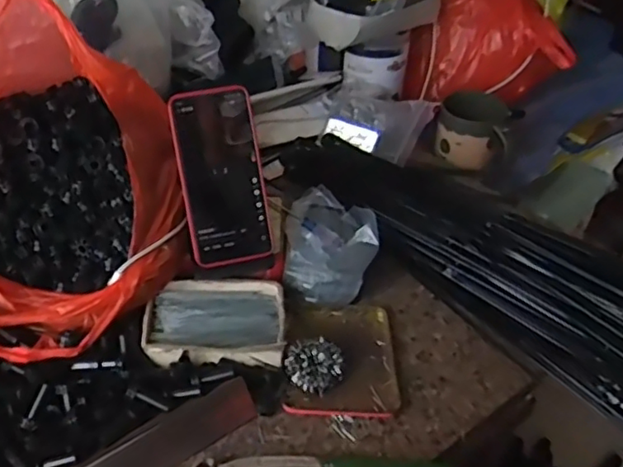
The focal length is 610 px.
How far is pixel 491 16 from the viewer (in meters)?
0.919

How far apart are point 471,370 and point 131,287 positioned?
1.035ft

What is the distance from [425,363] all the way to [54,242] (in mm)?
357

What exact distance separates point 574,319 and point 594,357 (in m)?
0.035

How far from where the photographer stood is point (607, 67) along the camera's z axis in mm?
1251

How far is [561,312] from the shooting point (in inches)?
22.67

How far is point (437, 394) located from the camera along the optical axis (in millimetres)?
553

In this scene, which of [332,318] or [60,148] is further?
[332,318]

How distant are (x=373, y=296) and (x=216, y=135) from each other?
229 mm

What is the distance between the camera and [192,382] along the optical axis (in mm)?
522

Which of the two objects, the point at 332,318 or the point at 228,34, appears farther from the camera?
the point at 228,34

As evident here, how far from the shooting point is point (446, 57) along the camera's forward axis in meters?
0.945

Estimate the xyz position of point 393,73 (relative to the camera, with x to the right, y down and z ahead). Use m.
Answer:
(0.117, -0.235, 0.908)

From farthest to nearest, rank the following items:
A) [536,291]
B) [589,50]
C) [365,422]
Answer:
[589,50] > [536,291] > [365,422]

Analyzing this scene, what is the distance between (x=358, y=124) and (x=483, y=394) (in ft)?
1.311

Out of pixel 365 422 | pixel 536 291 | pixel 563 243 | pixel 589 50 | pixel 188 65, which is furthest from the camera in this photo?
pixel 589 50

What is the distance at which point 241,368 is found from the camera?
1.772 ft

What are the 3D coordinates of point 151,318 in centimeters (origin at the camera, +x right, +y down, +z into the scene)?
(-15.2, 8.0, 56.5)

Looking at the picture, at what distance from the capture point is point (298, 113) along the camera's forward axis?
2.910ft

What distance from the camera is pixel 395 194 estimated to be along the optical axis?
0.702 metres

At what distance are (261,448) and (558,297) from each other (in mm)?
296

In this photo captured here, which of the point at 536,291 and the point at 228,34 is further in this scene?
the point at 228,34

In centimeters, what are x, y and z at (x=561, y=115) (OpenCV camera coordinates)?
(37.6, -18.1, 97.9)
